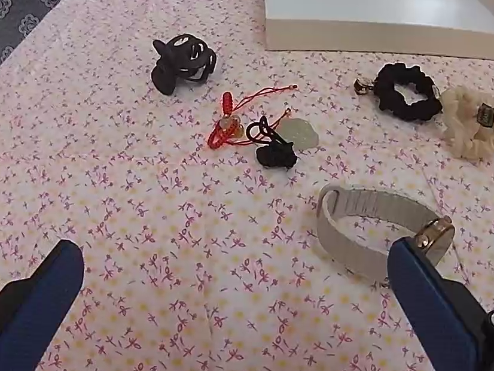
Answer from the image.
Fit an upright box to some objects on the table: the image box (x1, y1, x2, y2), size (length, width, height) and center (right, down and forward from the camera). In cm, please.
black hair claw clip: [246, 116, 298, 169], [5.1, 2.1, 1.9], [1.3, -3.2, 25.1] cm

